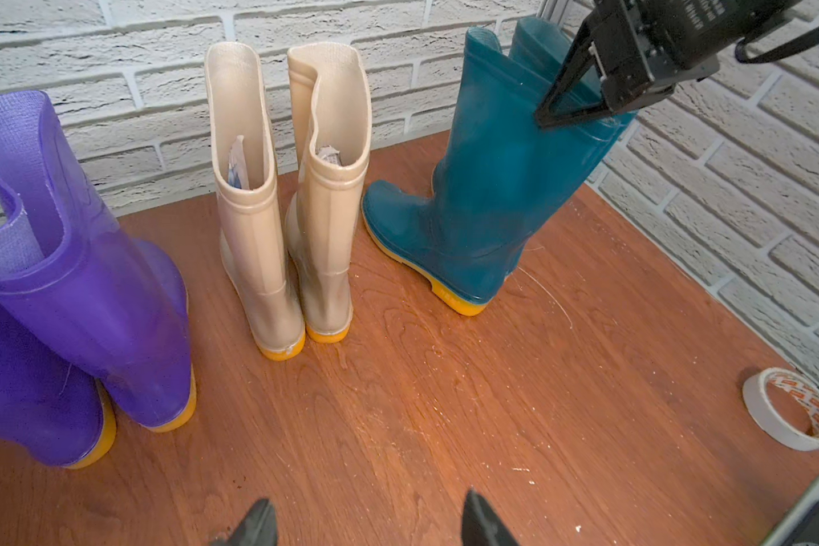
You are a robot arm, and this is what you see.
**Tell me how far the end effector's fingertips are from the beige boot at pixel x=252, y=246. (Unit: cm) Return JSON.**
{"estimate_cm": 21.5}

**Looking at the image, is the purple boot at pixel x=89, y=287 situated on the gripper's left or right? Return JSON.**
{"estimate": "left"}

**How far does the TCP still need to travel forward to reach the level of the purple boot at pixel x=89, y=287 (cm)? Return JSON.**
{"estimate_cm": 12.6}

